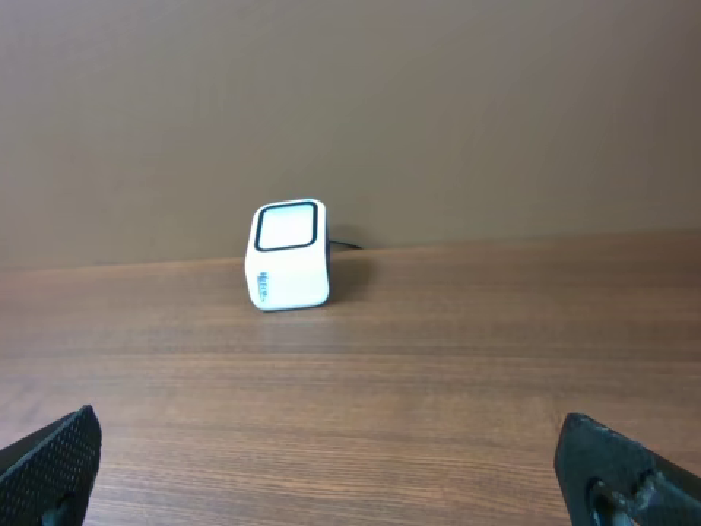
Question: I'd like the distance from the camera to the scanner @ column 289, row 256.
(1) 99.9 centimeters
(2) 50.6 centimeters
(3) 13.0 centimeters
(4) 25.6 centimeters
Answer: (2)

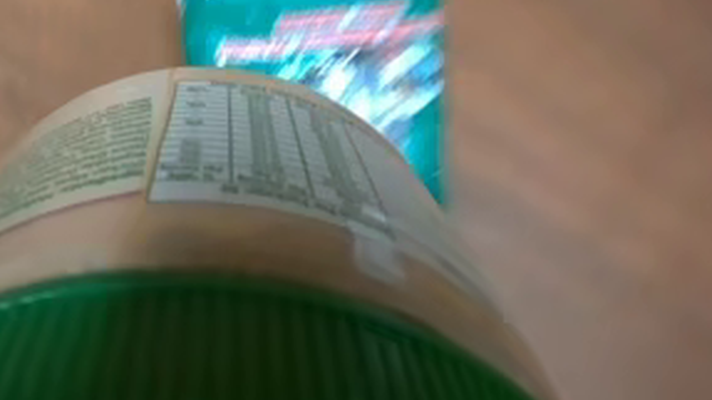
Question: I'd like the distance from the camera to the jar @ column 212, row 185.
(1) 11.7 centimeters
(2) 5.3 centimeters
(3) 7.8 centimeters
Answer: (3)

